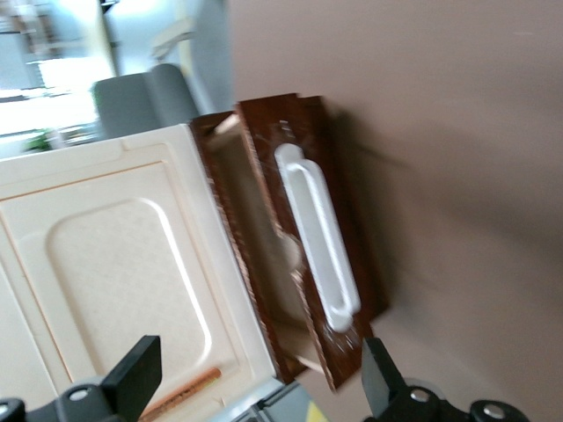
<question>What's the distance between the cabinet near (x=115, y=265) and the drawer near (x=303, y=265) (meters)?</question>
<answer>The real-world distance between the cabinet near (x=115, y=265) and the drawer near (x=303, y=265) is approximately 0.199 m.</answer>
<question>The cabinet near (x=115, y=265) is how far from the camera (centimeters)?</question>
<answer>From the viewpoint of this photo, the cabinet near (x=115, y=265) is 35.7 cm away.</answer>
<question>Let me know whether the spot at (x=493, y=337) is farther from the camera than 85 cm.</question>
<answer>nope</answer>
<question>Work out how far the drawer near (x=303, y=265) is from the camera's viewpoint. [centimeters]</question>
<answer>From the viewpoint of this photo, the drawer near (x=303, y=265) is 37.0 cm away.</answer>
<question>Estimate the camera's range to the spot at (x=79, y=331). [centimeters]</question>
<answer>The range from the camera to the spot at (x=79, y=331) is 33.8 cm.</answer>
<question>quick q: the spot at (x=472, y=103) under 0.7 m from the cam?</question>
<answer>yep</answer>
